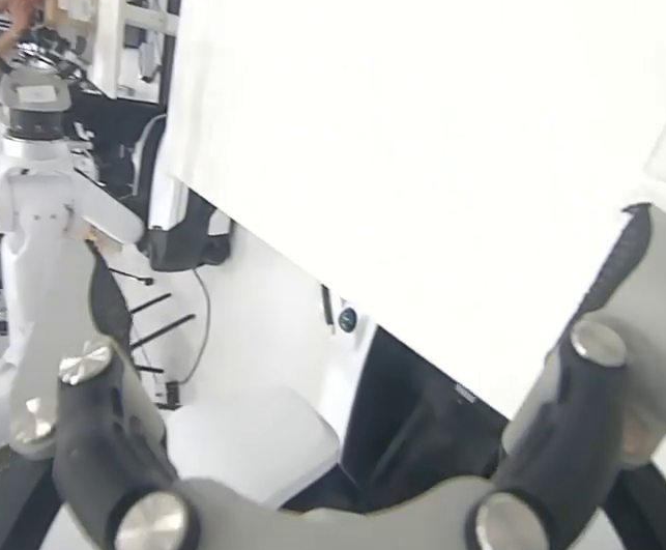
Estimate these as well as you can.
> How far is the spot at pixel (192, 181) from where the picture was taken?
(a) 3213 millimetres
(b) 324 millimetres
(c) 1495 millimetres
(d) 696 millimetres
(d) 696 millimetres
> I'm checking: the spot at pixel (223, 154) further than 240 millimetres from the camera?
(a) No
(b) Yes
(b) Yes
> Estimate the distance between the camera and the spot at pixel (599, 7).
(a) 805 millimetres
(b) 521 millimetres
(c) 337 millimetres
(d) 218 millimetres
(d) 218 millimetres
